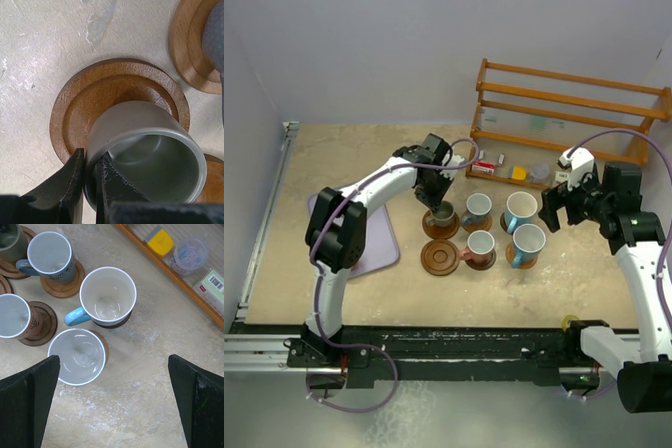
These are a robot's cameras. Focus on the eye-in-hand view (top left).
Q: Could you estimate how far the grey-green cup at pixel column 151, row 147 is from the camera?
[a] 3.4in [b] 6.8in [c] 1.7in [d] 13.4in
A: b
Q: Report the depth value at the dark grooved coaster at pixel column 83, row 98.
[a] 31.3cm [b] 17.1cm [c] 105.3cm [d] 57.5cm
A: b
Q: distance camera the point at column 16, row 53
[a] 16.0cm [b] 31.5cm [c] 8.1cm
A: a
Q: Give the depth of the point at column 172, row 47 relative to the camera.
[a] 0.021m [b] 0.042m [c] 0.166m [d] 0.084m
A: c
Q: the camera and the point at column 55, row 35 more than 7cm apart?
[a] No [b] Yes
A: b
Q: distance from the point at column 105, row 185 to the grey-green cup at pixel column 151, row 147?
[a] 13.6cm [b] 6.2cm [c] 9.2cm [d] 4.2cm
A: c
